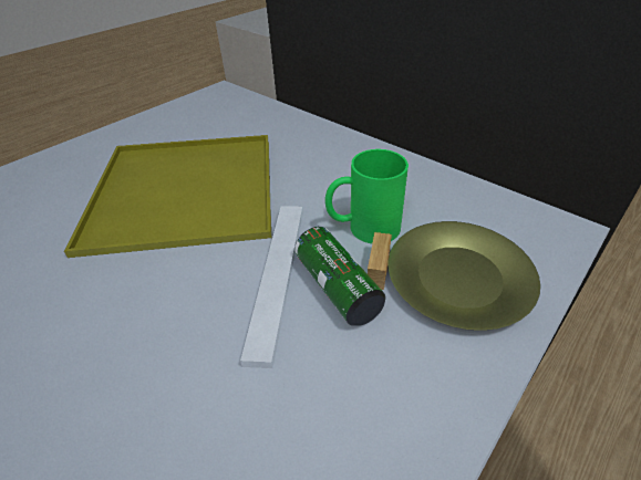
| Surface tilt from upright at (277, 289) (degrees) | 90 deg |
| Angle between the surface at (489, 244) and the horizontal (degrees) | 18 deg |
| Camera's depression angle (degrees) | 42 deg |
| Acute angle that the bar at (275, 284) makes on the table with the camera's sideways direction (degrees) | 85 deg |
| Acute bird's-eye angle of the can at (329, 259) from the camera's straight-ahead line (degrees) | 27 deg |
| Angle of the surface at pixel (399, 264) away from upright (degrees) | 74 deg |
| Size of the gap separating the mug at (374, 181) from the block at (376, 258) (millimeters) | 14mm |
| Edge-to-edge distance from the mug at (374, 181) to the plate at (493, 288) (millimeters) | 13mm |
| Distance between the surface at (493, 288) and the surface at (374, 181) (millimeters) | 197mm |
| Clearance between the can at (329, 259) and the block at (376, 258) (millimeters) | 5mm |
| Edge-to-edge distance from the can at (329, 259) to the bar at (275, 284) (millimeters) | 7mm |
